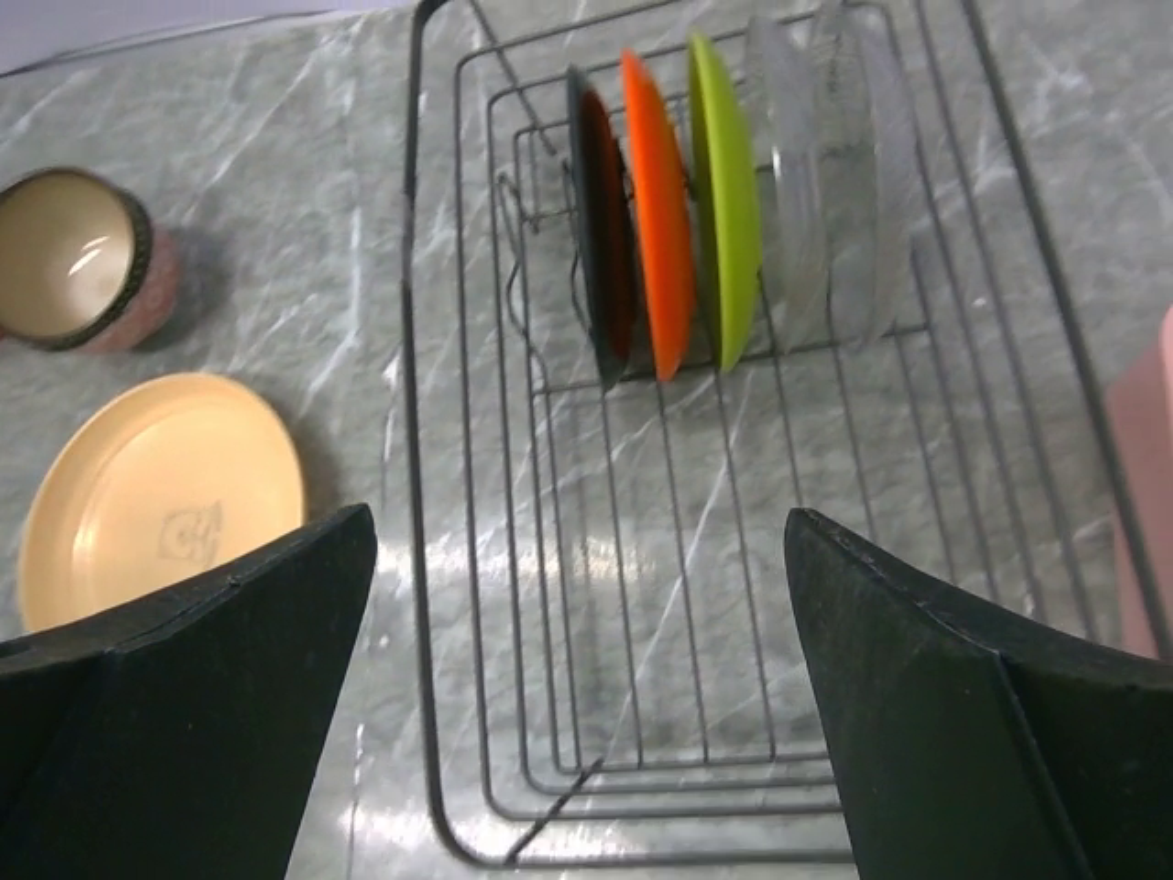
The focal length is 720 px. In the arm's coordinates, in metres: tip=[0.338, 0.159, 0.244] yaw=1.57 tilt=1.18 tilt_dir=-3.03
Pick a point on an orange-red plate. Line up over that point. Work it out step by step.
Orange-red plate: at (657, 165)
Spot straight below the gripper: (716, 599)
Error right in the image ~ 0.002 m
Error up in the image ~ 0.151 m
Image right, in the arm's axes = (cos(yaw), sin(yaw)) = (cos(1.57), sin(1.57)) = (0.001, 1.000)
Image up, in the arm's axes = (-sin(yaw), cos(yaw)) = (-1.000, 0.001)
Move = error right * image right + error up * image up = 0.002 * (0.001, 1.000) + 0.151 * (-1.000, 0.001) = (-0.151, 0.002) m
New position = tip + move = (0.338, 0.159) + (-0.151, 0.002) = (0.187, 0.161) m
Length of the move = sqrt((-0.151)**2 + 0.002**2) = 0.151 m
Lined up already (within 0.02 m)? 0.151 >= 0.02, so no
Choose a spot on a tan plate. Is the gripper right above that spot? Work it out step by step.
Tan plate: at (176, 481)
Spot straight below the gripper: (716, 599)
Error right in the image ~ -0.335 m
Error up in the image ~ 0.074 m
Image right, in the arm's axes = (cos(yaw), sin(yaw)) = (cos(1.57), sin(1.57)) = (0.001, 1.000)
Image up, in the arm's axes = (-sin(yaw), cos(yaw)) = (-1.000, 0.001)
Move = error right * image right + error up * image up = -0.335 * (0.001, 1.000) + 0.074 * (-1.000, 0.001) = (-0.074, -0.335) m
New position = tip + move = (0.338, 0.159) + (-0.074, -0.335) = (0.264, -0.176) m
Length of the move = sqrt((-0.074)**2 + (-0.335)**2) = 0.343 m
Lined up (within 0.02 m)? 0.343 >= 0.02, so no
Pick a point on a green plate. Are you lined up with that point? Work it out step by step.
Green plate: at (723, 147)
Spot straight below the gripper: (716, 599)
Error right in the image ~ 0.027 m
Error up in the image ~ 0.152 m
Image right, in the arm's axes = (cos(yaw), sin(yaw)) = (cos(1.57), sin(1.57)) = (0.001, 1.000)
Image up, in the arm's axes = (-sin(yaw), cos(yaw)) = (-1.000, 0.001)
Move = error right * image right + error up * image up = 0.027 * (0.001, 1.000) + 0.152 * (-1.000, 0.001) = (-0.152, 0.027) m
New position = tip + move = (0.338, 0.159) + (-0.152, 0.027) = (0.186, 0.186) m
Length of the move = sqrt((-0.152)**2 + 0.027**2) = 0.154 m
Lined up (within 0.02 m)? 0.154 >= 0.02, so no
